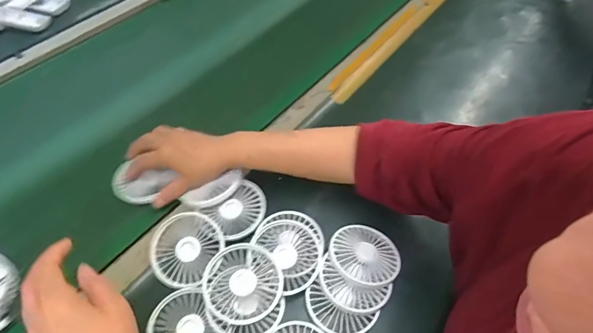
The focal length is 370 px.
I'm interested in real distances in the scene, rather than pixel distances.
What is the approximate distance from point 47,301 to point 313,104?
444mm

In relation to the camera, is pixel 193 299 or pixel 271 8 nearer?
pixel 193 299

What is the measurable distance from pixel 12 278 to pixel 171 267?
0.18 metres

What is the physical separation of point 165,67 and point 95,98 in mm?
190

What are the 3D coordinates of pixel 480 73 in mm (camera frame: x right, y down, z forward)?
(354, -180, 719)

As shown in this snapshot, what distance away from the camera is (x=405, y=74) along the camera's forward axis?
0.65m

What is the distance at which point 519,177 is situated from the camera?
0.28m

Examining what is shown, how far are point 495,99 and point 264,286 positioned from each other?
21.84 inches

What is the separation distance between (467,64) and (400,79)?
0.17m

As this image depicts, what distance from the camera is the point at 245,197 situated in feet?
1.69

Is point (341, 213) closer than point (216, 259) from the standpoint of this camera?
No

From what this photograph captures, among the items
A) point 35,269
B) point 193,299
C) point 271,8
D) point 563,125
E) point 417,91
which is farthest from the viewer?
point 271,8

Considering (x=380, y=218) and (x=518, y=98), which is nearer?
(x=380, y=218)

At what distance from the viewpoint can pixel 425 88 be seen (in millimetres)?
662

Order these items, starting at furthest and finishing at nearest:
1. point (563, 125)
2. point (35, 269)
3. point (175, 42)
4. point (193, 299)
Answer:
1. point (175, 42)
2. point (193, 299)
3. point (35, 269)
4. point (563, 125)

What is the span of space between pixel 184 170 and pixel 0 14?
0.55 meters

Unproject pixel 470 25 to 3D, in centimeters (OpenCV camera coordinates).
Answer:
(34.6, -28.0, 74.5)

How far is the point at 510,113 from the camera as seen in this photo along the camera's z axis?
0.70 m

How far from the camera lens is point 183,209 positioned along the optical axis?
49.3 centimetres

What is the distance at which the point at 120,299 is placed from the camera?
1.112ft

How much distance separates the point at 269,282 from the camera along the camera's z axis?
1.435 feet

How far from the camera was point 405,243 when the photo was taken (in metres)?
0.51

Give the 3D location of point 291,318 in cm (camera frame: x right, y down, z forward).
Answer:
(-0.5, 17.7, 43.6)
